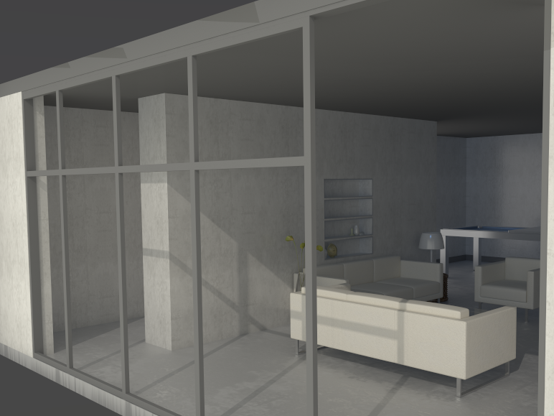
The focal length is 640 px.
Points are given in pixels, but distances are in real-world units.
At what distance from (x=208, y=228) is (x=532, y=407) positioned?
3.48 metres

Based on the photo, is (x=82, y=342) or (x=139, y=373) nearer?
(x=139, y=373)

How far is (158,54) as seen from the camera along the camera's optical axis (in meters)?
4.28

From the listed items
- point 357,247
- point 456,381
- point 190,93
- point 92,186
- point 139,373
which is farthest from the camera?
point 357,247

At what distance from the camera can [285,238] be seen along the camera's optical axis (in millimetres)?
7264

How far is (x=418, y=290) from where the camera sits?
762cm

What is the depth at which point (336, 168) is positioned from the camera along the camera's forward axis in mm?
7837

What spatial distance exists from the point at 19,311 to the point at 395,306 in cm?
368

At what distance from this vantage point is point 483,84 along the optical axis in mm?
5769

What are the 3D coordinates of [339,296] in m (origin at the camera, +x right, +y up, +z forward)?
(0.55, -0.79, 5.65)

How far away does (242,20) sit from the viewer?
3.63 meters

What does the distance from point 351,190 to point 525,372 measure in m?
3.63

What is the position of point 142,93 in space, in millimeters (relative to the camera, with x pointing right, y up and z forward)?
(-1280, 1091, 6141)

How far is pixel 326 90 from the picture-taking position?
605 centimetres

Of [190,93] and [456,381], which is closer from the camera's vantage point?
[190,93]

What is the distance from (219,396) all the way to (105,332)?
8.79 ft

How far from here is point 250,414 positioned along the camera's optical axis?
447cm

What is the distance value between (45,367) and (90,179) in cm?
236

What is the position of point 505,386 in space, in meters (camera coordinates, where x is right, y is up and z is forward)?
(1.81, -1.41, 4.95)

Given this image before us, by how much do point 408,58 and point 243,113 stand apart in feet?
8.60

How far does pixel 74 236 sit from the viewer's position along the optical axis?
7.28 metres

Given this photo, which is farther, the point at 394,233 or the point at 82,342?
the point at 394,233

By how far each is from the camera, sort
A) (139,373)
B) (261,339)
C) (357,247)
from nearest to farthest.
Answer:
1. (139,373)
2. (261,339)
3. (357,247)
